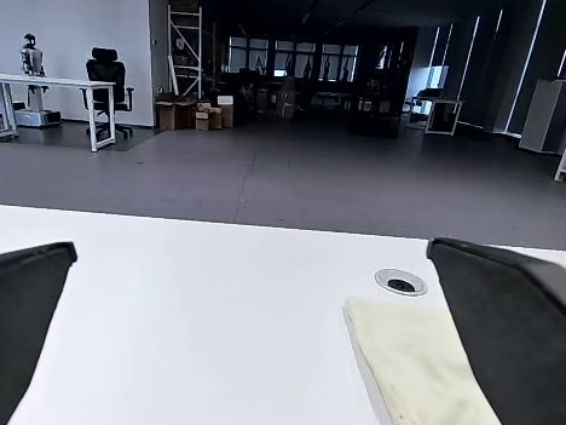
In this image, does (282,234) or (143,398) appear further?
(282,234)

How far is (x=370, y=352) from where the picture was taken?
1.112 ft

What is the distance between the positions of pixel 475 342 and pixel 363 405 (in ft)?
0.770

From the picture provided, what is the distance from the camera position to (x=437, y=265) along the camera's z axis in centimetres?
9.4

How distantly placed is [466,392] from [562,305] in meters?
0.299

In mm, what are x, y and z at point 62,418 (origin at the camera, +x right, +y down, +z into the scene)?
(-151, 141, 238)

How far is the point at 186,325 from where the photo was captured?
1.157ft

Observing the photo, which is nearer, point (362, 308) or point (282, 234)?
point (362, 308)

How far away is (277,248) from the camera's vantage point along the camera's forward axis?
0.551 metres

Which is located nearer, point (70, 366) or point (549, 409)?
point (549, 409)

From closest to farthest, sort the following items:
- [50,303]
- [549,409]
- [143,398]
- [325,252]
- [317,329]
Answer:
[549,409]
[50,303]
[143,398]
[317,329]
[325,252]

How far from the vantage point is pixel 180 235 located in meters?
0.563

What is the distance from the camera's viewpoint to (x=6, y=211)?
23.65 inches

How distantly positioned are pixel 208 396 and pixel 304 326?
12.9 cm

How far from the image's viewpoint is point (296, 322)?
1.231ft

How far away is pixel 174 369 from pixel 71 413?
0.077 m

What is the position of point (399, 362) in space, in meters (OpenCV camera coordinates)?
(0.108, 0.139, 0.330)

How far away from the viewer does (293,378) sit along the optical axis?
0.297 metres

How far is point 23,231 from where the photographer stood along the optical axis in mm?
526

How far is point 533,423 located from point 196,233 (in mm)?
551

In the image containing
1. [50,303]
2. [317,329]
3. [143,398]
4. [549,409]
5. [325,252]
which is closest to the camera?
[549,409]

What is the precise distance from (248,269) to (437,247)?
1.306 ft

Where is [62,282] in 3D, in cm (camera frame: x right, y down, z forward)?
(-5.6, 1.8, 9.2)
